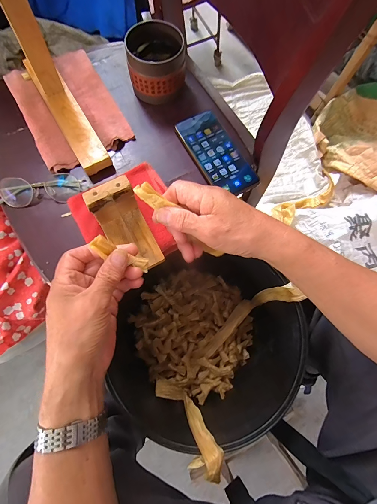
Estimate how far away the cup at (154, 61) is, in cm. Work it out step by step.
Opposite edges: (155, 19), (154, 104)
Real span across the line of sight ≈ 14.5 cm
Apparent span = √((155 - 154)² + (104 - 19)²) = 85 px
Focal length ≈ 250 px
Distance = focal length · real span / apparent span = 250 · 14.5 / 85 = 42.6 cm
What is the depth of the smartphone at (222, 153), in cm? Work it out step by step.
Opposite edges: (188, 118), (243, 193)
Real span across the line of sight ≈ 15.6 cm
Apparent span = √((243 - 188)² + (193 - 118)²) = 93 px
Distance = focal length · real span / apparent span = 250 · 15.6 / 93 = 41.9 cm
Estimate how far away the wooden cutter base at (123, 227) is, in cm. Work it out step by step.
Opposite edges: (108, 181), (149, 269)
Real span across the line of sight ≈ 12.8 cm
Apparent span = √((149 - 108)² + (269 - 181)²) = 97 px
Distance = focal length · real span / apparent span = 250 · 12.8 / 97 = 33.0 cm
